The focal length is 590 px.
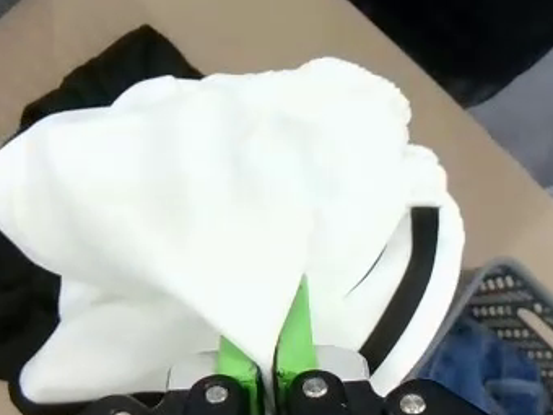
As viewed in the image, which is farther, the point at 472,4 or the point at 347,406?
the point at 472,4

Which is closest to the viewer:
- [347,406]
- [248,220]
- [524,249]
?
[347,406]

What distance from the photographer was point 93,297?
5.97 inches

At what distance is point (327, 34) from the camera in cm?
52.4

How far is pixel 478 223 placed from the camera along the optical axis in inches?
21.00

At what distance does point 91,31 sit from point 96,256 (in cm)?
38.8

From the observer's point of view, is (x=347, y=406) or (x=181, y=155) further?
(x=181, y=155)

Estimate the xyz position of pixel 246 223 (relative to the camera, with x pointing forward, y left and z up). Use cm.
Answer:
(13.7, 0.7, -0.4)

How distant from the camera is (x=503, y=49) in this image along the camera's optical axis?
23.72 inches

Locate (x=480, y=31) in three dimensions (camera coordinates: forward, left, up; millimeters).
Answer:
(592, -220, 187)

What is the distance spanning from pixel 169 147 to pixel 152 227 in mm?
19

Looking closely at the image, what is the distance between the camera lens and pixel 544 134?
1621 millimetres

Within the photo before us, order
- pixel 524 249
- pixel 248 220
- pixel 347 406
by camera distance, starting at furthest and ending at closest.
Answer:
pixel 524 249 > pixel 248 220 > pixel 347 406

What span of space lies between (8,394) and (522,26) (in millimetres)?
587

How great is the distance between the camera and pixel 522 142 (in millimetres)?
1600

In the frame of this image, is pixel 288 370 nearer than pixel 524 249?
Yes

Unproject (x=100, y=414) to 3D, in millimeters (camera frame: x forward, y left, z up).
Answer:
(98, 31, -37)

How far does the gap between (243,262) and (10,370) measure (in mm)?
329

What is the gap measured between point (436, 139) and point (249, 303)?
0.441 m

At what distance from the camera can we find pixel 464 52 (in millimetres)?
640

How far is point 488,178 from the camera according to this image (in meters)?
0.542

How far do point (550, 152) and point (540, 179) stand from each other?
9.7cm

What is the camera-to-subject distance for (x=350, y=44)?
1.728 feet
